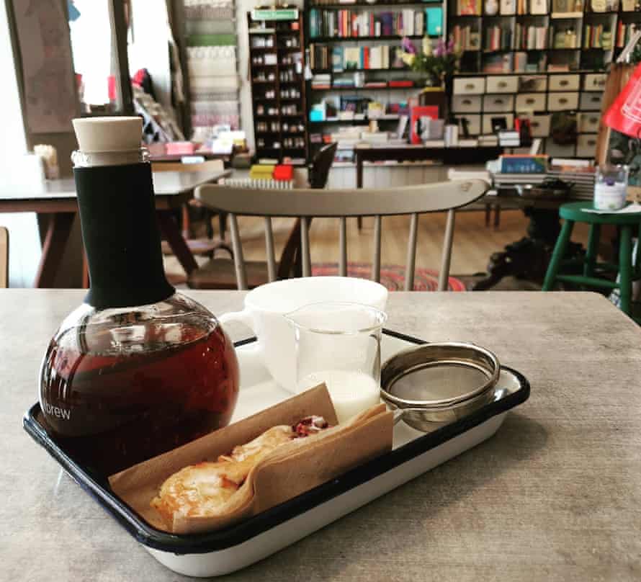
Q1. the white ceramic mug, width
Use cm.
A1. 10.7 cm

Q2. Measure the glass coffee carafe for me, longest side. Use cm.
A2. 19.8 cm

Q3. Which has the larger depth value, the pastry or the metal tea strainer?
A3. the metal tea strainer

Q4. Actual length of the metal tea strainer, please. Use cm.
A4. 8.1 cm

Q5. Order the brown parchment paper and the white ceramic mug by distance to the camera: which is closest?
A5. the brown parchment paper

